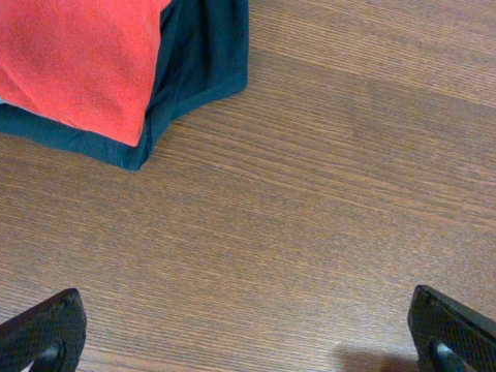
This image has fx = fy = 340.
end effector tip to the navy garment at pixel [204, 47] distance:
212 mm
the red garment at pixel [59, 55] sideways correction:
91 mm to the left
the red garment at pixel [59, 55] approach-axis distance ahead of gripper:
101 mm
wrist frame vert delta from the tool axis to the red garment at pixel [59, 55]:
59 mm up
